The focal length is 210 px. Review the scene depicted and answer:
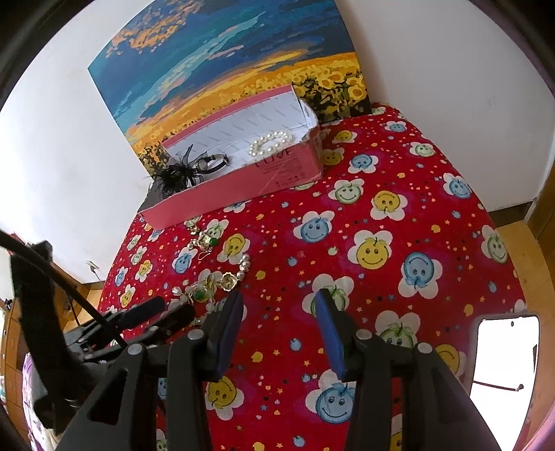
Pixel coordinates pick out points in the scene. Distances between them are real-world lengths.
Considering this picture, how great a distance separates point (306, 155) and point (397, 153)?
115 mm

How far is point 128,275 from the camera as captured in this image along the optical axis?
0.27 metres

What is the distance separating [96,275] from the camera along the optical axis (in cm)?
107.7

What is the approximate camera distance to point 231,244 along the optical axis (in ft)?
0.74

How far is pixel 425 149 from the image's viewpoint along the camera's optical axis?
0.20 meters

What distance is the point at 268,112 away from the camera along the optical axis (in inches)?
12.04

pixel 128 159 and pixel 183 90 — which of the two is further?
pixel 128 159

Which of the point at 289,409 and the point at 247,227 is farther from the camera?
the point at 247,227

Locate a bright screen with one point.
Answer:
(502, 350)

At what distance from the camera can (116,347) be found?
0.10 m

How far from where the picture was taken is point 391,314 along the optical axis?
124 mm

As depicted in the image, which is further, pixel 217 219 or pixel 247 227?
pixel 217 219

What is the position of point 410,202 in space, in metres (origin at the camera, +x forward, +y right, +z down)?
(0.168, 0.122, -0.036)

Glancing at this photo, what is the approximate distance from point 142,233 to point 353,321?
1.246 feet

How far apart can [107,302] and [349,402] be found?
0.38m

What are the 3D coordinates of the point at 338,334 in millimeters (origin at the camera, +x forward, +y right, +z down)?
(78, 24, 38)

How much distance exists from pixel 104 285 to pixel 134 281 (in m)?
0.12

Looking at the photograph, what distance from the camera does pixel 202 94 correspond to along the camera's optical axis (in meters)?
0.29
